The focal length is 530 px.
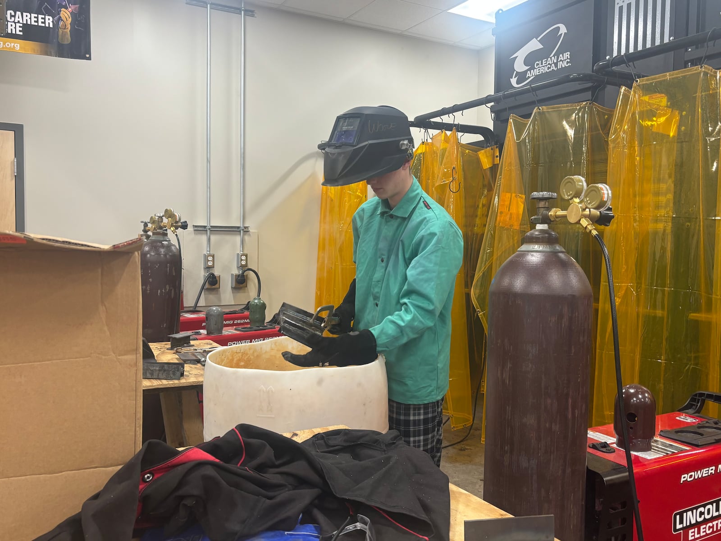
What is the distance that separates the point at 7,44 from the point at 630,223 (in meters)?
3.32

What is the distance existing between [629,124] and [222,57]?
272 cm

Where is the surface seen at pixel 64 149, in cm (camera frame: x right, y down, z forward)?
(-182, -75, 324)

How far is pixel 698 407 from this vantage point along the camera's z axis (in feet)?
5.12

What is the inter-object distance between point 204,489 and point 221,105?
3.40 meters

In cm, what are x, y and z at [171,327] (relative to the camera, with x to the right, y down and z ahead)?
(-88, 26, 244)

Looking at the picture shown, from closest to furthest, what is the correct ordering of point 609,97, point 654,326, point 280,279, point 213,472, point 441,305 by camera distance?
point 213,472 < point 441,305 < point 654,326 < point 609,97 < point 280,279

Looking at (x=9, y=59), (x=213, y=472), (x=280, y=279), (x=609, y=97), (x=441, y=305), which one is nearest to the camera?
(x=213, y=472)

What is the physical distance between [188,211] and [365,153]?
244 centimetres

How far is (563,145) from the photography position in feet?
8.14

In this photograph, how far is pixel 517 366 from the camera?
106 centimetres

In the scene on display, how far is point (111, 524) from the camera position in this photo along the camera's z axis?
653mm

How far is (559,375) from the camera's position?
3.40 feet

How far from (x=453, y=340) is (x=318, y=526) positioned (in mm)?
2582

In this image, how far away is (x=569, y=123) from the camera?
244cm

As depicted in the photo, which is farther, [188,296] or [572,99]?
[188,296]

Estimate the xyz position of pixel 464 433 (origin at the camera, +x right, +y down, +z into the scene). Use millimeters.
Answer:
(666, 1043, 3359)

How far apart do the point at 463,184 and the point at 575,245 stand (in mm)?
1097

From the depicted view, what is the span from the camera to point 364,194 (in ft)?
12.6

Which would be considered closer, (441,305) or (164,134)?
(441,305)

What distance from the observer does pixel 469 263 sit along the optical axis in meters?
3.57

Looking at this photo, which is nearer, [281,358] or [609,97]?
[281,358]

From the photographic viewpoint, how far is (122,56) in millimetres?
3373
